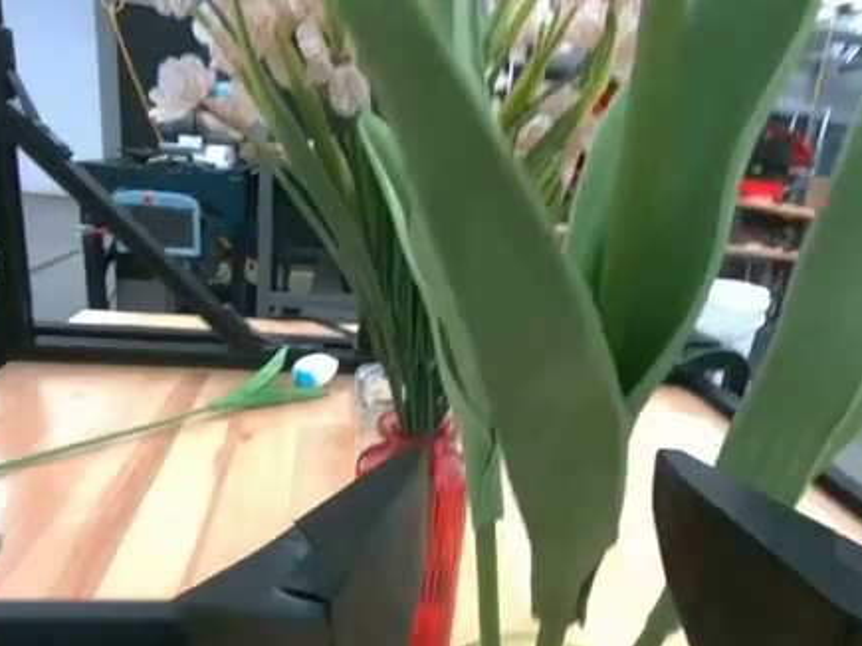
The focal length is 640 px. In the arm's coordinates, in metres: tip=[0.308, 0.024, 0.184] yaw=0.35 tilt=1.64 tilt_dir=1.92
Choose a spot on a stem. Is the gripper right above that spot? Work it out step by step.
Stem: pixel (549, 643)
Spot straight below the gripper: (547, 468)
Error right in the picture ~ 0.004 m
Error up in the picture ~ -0.001 m
Picture right, in the arm's axes = (cos(yaw), sin(yaw)) = (cos(0.35), sin(0.35)) = (0.939, 0.343)
Picture up, in the arm's axes = (-sin(yaw), cos(yaw)) = (-0.343, 0.939)
Move = error right * picture right + error up * picture up = 0.004 * (0.939, 0.343) + (-0.001) * (-0.343, 0.939) = (0.004, 0.000) m
Goal = tip + move = (0.308, 0.024) + (0.004, 0.000) = (0.312, 0.024) m
Length of the move = sqrt(0.004**2 + 0.000**2) = 0.004 m
Lined up (within 0.02 m)? 0.004 < 0.02, so yes
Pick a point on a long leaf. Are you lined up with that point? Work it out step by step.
Long leaf: pixel (819, 363)
Spot straight below the gripper: (547, 468)
Error right in the picture ~ 0.042 m
Error up in the picture ~ -0.002 m
Picture right, in the arm's axes = (cos(yaw), sin(yaw)) = (cos(0.35), sin(0.35)) = (0.939, 0.343)
Picture up, in the arm's axes = (-sin(yaw), cos(yaw)) = (-0.343, 0.939)
Move = error right * picture right + error up * picture up = 0.042 * (0.939, 0.343) + (-0.002) * (-0.343, 0.939) = (0.040, 0.013) m
Goal = tip + move = (0.308, 0.024) + (0.040, 0.013) = (0.348, 0.037) m
Length of the move = sqrt(0.040**2 + 0.013**2) = 0.042 m
Lined up (within 0.02 m)? 0.042 >= 0.02, so no
